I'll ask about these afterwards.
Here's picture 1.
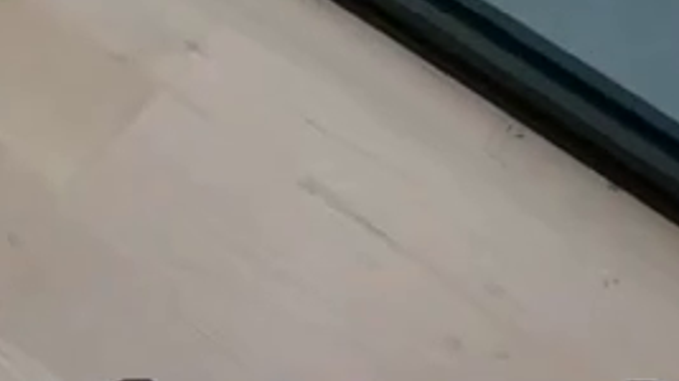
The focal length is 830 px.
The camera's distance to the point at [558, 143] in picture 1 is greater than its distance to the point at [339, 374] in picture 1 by four centimetres.
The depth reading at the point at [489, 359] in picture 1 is twenty-five centimetres.
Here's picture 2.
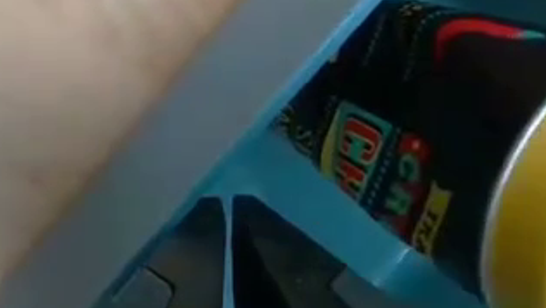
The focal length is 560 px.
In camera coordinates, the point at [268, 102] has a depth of nine centimetres.
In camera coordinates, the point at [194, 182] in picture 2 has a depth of nine centimetres.
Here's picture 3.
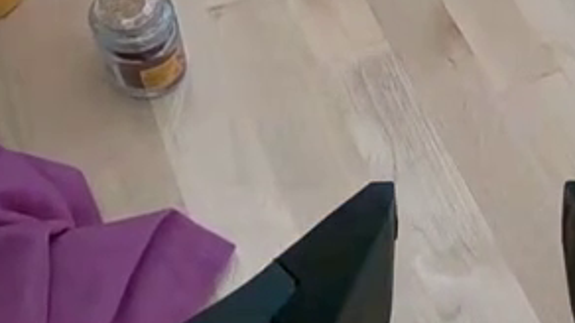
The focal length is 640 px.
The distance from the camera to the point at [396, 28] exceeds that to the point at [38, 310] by ten centimetres.
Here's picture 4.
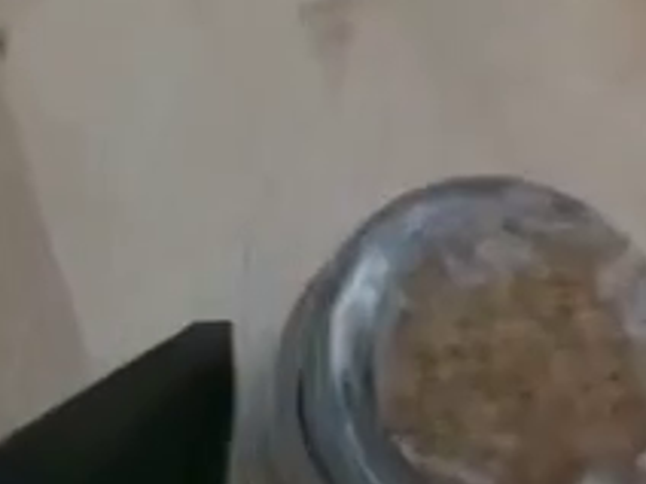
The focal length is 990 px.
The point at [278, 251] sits fifteen centimetres from the camera.
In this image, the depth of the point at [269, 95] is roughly sixteen centimetres.
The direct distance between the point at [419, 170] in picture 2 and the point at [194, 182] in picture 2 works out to four centimetres.
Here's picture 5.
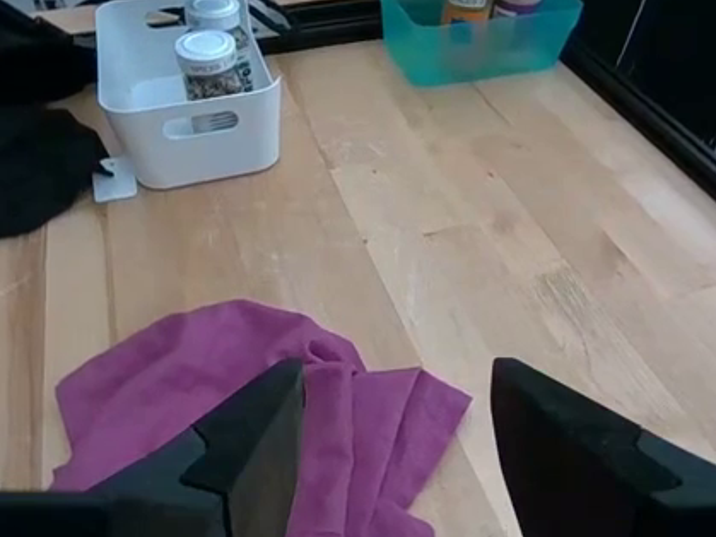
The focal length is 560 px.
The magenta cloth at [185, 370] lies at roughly thirty-two centimetres from the camera.
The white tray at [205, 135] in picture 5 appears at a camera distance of forty-four centimetres.
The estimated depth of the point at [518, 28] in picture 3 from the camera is thirty-nine centimetres.
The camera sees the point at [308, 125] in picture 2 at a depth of fourteen centimetres.
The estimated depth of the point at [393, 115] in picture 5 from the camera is fifty-five centimetres.
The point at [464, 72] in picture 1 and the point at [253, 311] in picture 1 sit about eleven centimetres from each other.
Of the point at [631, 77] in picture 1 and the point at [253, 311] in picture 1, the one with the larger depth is the point at [631, 77] in picture 1.
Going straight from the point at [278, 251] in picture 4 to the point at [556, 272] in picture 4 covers five centimetres.
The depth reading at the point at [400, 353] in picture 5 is thirty-seven centimetres.
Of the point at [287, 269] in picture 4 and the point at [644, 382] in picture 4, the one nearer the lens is the point at [644, 382] in picture 4.
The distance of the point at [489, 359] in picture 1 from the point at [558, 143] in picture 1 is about eight centimetres.
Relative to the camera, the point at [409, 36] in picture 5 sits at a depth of fifty-six centimetres.
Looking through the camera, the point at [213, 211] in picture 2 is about ten centimetres away.
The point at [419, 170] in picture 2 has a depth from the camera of eleven centimetres.
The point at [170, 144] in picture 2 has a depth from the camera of twelve centimetres.
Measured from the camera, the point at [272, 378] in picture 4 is fourteen centimetres away.
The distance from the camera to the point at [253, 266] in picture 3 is thirty-three centimetres.
